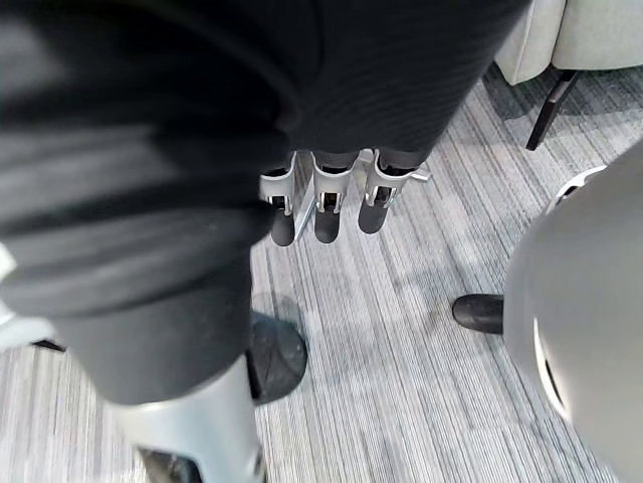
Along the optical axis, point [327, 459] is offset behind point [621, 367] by 42 cm.
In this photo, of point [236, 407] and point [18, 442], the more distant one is point [18, 442].
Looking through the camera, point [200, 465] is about 6 cm away.
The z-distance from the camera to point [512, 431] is 48 cm.
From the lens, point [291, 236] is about 17 cm away.
